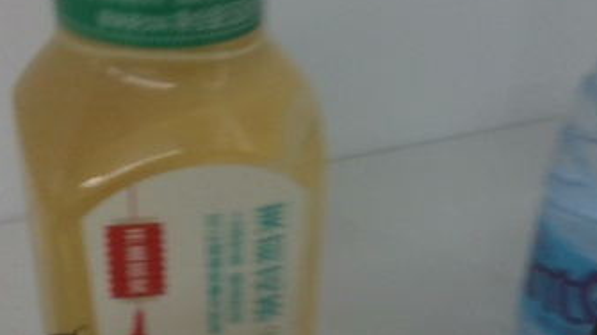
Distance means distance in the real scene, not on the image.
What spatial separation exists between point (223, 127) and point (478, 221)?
9.39 inches

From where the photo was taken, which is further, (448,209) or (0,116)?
(448,209)

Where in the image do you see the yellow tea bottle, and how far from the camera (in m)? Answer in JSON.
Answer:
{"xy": [168, 232], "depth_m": 0.159}

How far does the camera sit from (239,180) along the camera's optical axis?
0.161 meters

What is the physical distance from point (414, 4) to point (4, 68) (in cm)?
19.0

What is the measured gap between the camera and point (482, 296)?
0.330m

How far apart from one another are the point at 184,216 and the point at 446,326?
0.181 metres

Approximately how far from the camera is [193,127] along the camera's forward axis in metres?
0.162

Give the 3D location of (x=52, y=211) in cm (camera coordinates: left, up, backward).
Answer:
(4.8, -0.9, -15.9)

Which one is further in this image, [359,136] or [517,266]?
[359,136]

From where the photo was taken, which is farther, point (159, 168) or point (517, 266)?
point (517, 266)

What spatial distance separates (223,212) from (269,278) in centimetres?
2.2

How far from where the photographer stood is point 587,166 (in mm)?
233

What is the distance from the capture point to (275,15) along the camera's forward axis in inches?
14.30

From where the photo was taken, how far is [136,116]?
0.531ft

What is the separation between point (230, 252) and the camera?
0.165 m

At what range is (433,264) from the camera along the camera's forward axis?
34.8 cm

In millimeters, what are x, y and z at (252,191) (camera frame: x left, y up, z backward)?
(9, -5, -162)
